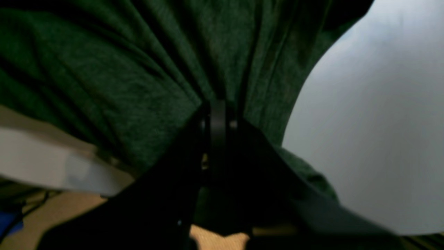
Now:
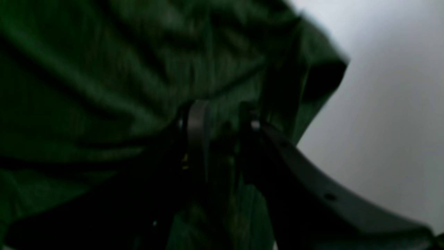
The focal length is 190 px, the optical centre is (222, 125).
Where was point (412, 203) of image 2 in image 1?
out of view
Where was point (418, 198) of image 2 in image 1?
out of view
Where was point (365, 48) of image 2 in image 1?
out of view
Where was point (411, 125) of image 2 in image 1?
out of view
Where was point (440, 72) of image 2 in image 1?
out of view
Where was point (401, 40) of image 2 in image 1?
out of view
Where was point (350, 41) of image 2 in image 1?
out of view
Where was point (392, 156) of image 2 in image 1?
out of view
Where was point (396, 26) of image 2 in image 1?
out of view
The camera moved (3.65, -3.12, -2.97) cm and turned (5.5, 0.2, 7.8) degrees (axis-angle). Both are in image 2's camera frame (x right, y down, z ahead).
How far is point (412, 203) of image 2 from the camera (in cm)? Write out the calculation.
Match in image 1: out of view, so can't triangulate
Estimated depth ≈ 13.5 cm
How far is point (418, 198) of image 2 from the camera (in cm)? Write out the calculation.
Match in image 1: out of view, so can't triangulate
Estimated depth ≈ 13.5 cm
